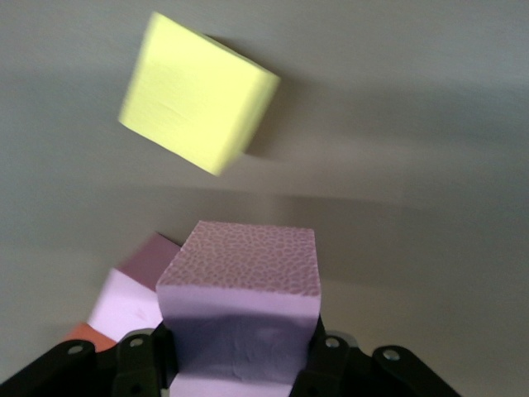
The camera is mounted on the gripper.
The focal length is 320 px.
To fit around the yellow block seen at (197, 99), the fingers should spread 2.3 inches.
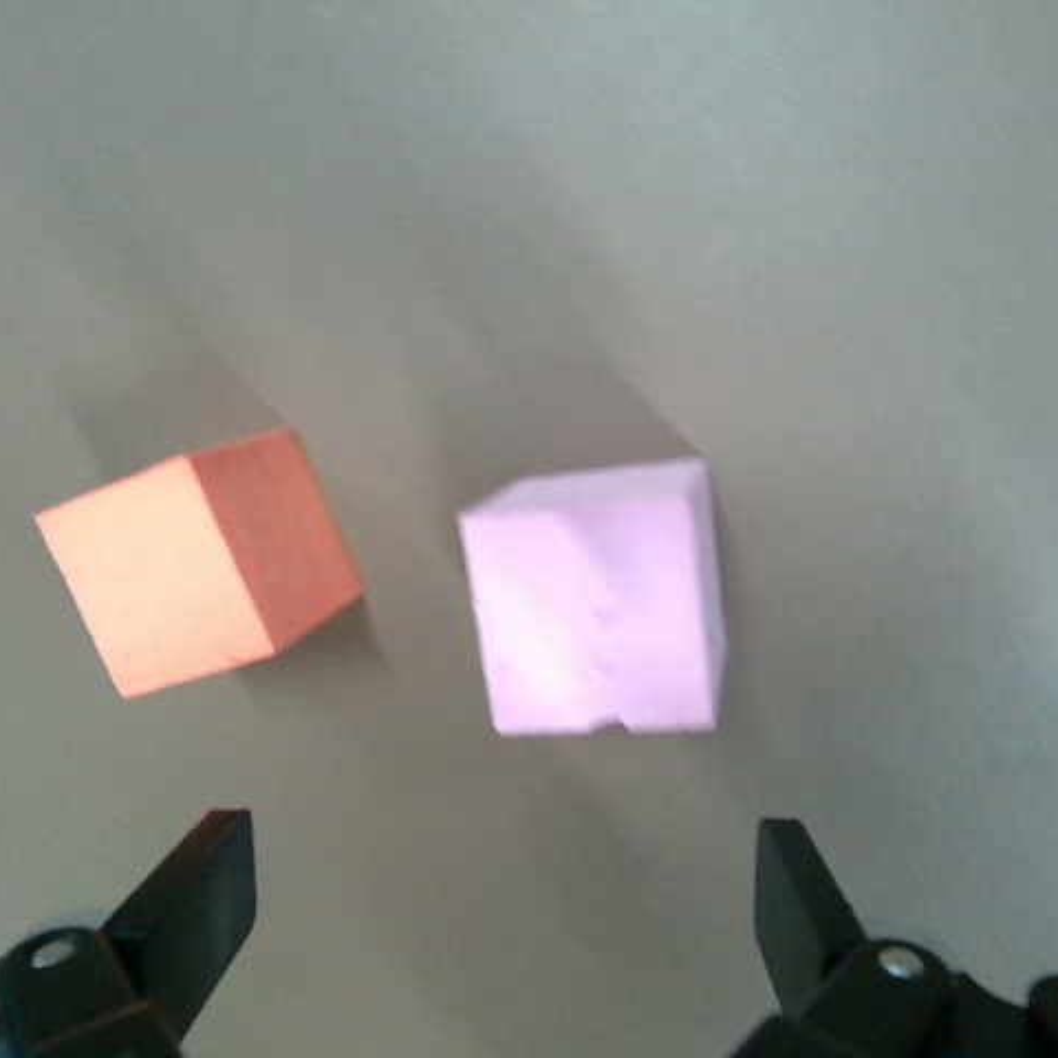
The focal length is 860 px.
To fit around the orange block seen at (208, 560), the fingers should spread 3.1 inches.
